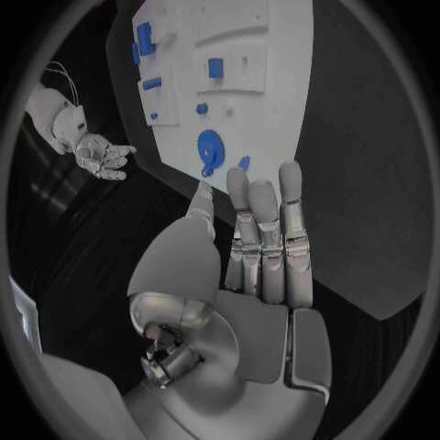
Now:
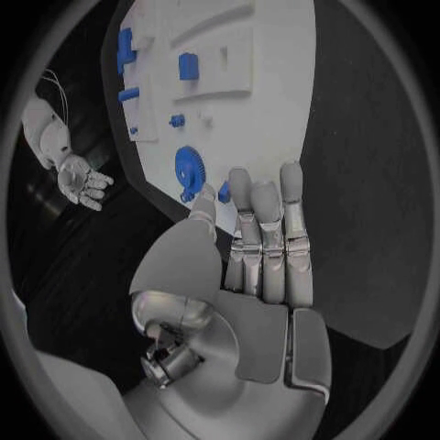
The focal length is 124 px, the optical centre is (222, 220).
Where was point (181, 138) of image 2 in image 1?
[203, 123]
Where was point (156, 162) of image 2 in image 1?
[175, 144]
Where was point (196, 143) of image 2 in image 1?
[218, 128]
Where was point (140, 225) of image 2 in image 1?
[151, 207]
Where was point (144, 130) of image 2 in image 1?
[165, 115]
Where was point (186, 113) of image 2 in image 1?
[209, 102]
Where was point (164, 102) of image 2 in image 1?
[187, 92]
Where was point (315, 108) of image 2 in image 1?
[312, 106]
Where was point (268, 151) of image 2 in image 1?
[277, 136]
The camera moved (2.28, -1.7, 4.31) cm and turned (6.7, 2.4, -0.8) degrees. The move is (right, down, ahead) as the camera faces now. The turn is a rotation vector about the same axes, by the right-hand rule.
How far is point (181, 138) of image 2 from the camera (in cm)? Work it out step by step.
In image 1: (203, 123)
Lens distortion: too large to triangulate
Depth ≈ 16.9 cm
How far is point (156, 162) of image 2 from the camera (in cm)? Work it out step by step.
In image 1: (175, 144)
Lens distortion: too large to triangulate
Depth ≈ 24.8 cm
